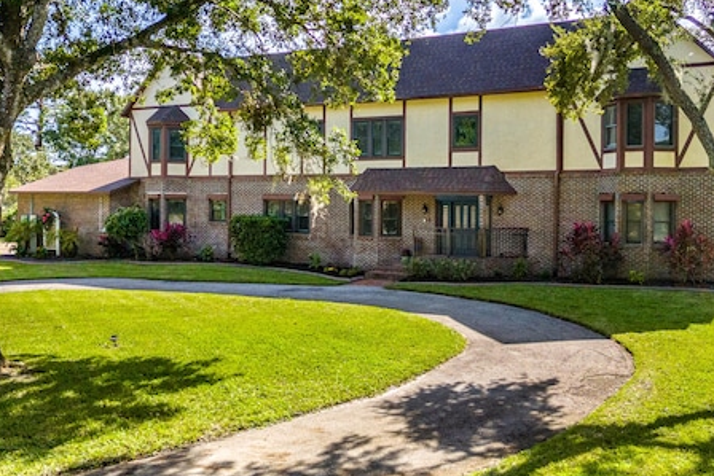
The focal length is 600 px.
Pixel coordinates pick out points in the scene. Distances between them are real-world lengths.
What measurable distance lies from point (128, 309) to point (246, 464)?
31.5ft

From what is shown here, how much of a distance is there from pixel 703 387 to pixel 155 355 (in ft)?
26.9

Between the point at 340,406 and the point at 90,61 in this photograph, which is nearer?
the point at 340,406

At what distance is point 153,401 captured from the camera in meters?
7.64

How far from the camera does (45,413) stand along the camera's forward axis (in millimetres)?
7293

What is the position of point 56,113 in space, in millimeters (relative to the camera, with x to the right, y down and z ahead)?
(-5550, -2320, 11563)

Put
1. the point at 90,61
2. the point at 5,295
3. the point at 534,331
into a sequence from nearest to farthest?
the point at 90,61
the point at 534,331
the point at 5,295

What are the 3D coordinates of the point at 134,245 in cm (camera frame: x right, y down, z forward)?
(-926, 30, 2608)

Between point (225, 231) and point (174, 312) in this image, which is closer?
point (174, 312)

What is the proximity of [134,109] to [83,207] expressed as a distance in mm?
4988

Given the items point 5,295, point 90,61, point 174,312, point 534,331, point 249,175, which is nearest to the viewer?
point 90,61

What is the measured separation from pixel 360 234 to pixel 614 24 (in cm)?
1294

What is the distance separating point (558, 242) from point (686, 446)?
46.2 feet

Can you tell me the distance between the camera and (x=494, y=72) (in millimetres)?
20735

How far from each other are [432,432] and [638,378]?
3.59m

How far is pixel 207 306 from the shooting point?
1470cm

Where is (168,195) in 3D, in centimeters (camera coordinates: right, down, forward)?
(-788, -183, 2596)

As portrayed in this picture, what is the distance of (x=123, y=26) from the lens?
1115 cm

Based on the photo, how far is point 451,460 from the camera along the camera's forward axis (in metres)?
5.78

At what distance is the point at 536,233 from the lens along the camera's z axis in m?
19.8

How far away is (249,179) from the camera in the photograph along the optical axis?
81.9ft

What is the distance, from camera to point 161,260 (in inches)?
1010

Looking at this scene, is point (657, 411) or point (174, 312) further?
point (174, 312)
